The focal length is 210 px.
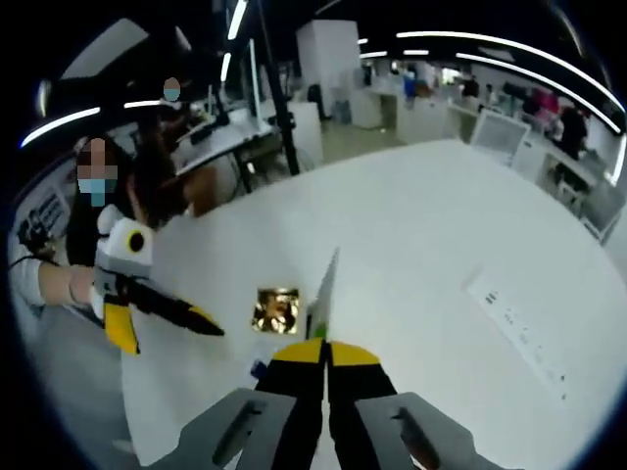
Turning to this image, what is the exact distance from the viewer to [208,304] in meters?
0.271

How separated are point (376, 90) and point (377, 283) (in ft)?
11.103

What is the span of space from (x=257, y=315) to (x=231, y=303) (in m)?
0.049

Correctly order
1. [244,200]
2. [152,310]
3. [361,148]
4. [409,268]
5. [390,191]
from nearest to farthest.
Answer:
1. [152,310]
2. [409,268]
3. [390,191]
4. [244,200]
5. [361,148]

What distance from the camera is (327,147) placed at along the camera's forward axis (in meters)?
2.636

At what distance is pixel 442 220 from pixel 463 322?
19.9 centimetres

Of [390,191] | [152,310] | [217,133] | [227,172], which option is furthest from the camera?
[227,172]

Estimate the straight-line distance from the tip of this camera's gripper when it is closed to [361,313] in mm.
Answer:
122

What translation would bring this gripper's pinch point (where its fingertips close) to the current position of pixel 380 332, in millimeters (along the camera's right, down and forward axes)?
(52, 47, 93)

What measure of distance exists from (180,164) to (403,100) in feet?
8.911

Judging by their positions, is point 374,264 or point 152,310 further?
point 374,264

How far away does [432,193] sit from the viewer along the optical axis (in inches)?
15.92

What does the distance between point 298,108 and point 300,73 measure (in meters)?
2.642

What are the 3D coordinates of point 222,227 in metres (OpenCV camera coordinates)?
(-0.218, -0.035, 0.403)

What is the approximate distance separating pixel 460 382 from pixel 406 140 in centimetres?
292.6

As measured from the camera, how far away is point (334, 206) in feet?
1.327

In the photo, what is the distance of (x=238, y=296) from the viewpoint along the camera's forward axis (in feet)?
0.910

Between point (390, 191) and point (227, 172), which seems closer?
point (390, 191)

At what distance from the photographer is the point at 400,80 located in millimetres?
2091

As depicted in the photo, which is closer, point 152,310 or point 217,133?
point 152,310

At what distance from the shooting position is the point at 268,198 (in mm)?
460

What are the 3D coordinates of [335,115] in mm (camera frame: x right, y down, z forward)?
(187, -2507, 3481)

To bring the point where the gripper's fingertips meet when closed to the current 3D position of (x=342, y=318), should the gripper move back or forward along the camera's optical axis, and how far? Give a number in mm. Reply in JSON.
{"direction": "forward", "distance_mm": 112}

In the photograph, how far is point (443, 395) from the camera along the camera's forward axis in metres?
0.151

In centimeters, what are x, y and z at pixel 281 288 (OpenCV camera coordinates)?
(-6.1, 6.1, 28.1)

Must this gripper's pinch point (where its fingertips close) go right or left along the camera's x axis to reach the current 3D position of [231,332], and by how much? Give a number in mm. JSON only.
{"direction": "left", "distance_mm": 135}

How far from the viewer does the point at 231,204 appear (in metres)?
0.467
